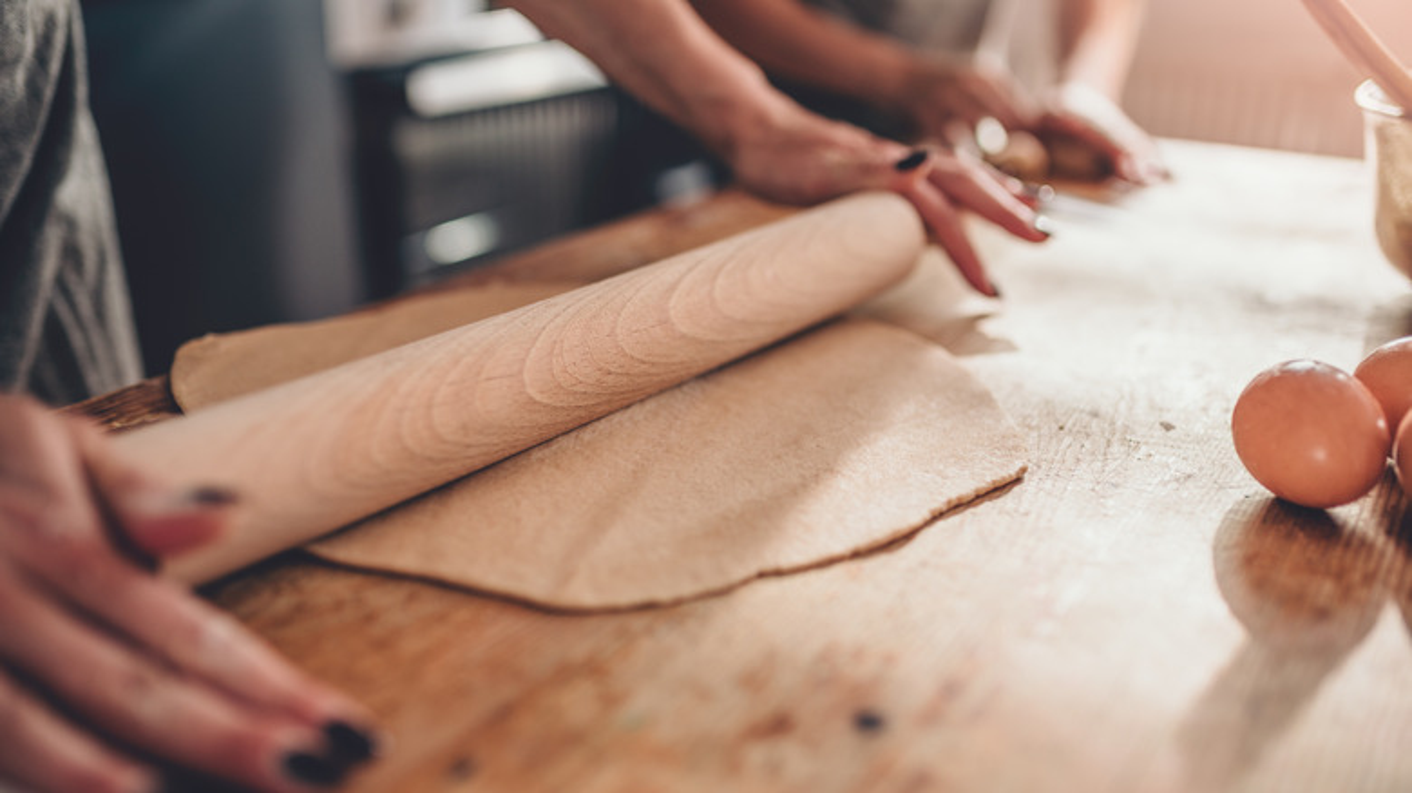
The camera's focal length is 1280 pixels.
Say the depth of the rolled out dough at pixel (665,462).
A: 0.453 m
B: 0.225 m
Answer:
A
Which one is deeper in the image, the wooden rolling pin at pixel (513,377) or pixel (4,111)?
A: the wooden rolling pin at pixel (513,377)
B: pixel (4,111)
Answer:
B
From this vantage point, how far off is the brown egg at pixel (1311,433)?
A: 0.414 m
B: 0.262 m
C: 0.654 m
Answer:
A
Tell me whether pixel (1333,390) is closer to the camera than pixel (739,102).
A: No
B: Yes
Answer:
B
How far does the camera sit from pixel (650,0)?
A: 1.094 m
B: 0.367 m
C: 0.634 m
Answer:
C
I want to know how far the wooden rolling pin at pixel (513,377) is from the brown egg at pixel (1311,433).
A: 0.182 m
B: 0.126 m
C: 0.088 m
D: 0.261 m
Answer:
D
